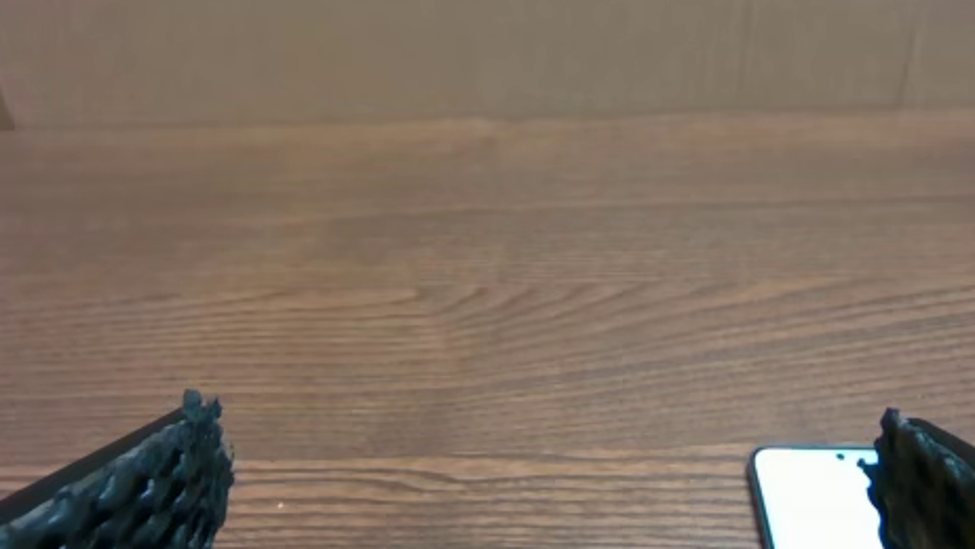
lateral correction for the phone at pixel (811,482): right: 0.105 meters
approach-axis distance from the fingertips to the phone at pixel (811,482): 0.131 meters
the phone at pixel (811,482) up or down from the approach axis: down
